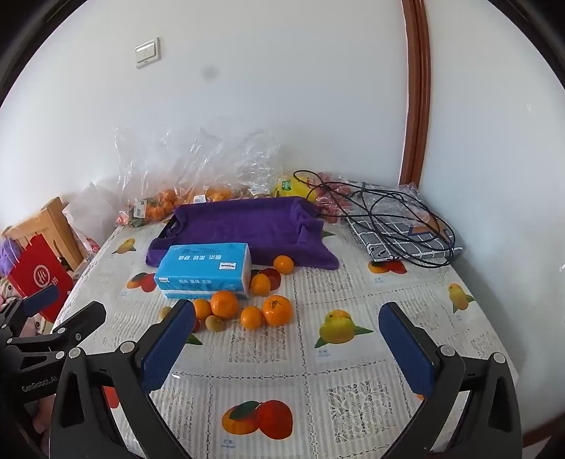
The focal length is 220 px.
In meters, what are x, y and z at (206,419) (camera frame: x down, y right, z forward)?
(0.215, -0.096, 0.182)

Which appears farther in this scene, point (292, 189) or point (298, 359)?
point (292, 189)

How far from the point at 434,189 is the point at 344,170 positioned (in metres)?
0.30

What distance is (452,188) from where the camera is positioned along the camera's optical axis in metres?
0.46

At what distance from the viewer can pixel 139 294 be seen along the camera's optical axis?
13.49 inches

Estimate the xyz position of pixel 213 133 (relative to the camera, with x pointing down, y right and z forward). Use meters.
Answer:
(-0.260, -0.177, 0.466)

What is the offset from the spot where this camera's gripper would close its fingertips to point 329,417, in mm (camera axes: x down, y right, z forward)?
(170, 49, 58)

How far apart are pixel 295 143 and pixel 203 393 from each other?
24.87 inches

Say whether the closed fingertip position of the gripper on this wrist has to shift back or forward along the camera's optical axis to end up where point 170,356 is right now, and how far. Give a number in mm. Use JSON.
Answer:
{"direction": "back", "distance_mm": 53}

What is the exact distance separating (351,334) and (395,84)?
695 millimetres

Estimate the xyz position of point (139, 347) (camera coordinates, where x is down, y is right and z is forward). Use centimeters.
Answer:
(4.1, -5.7, 6.3)

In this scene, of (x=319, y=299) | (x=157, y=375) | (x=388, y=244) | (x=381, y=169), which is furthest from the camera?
(x=381, y=169)

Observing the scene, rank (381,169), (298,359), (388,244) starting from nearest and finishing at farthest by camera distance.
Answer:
(298,359), (388,244), (381,169)

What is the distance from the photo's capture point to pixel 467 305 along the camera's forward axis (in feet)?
0.92

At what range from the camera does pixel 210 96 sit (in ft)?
1.63

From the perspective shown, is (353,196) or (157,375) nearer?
(157,375)

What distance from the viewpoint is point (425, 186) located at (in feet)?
1.90

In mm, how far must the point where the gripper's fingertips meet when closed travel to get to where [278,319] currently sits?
171

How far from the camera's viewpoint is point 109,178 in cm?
58.9

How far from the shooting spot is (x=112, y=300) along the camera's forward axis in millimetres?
326

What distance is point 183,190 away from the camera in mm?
575

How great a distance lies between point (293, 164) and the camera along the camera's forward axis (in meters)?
0.64

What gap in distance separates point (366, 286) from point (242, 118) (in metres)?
0.52

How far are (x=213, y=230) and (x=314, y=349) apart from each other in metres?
0.36

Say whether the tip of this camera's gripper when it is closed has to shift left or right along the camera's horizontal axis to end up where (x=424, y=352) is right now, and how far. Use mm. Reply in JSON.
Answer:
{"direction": "right", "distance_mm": 52}

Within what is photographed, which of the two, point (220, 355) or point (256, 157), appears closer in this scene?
point (220, 355)

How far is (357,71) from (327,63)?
93mm
